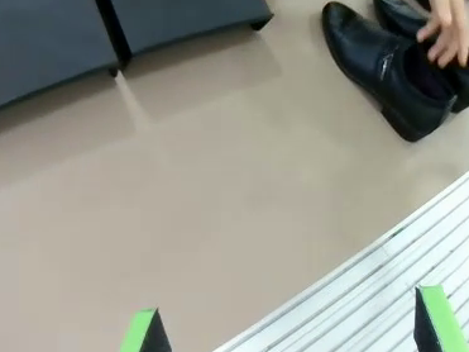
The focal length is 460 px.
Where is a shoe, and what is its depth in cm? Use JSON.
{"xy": [387, 63], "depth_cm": 65.1}
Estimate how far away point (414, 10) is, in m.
0.774
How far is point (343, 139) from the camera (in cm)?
65.4
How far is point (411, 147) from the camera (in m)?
0.694
